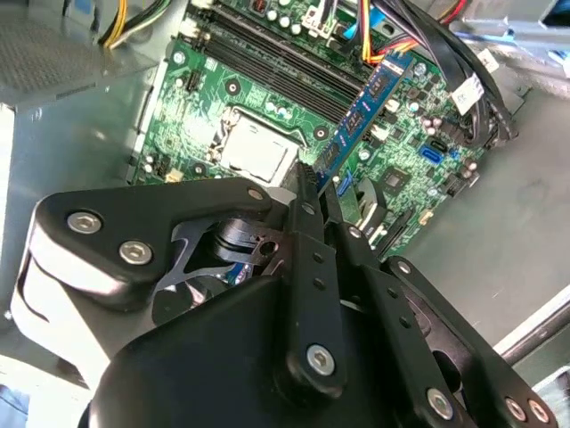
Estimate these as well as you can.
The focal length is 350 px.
Camera-to-point 111,163 range? 268 millimeters
Depth to point 466,120, please. 257 millimeters
Tell me which of point 85,370 and the motherboard at pixel 240,97 sits nearer to the lens. point 85,370
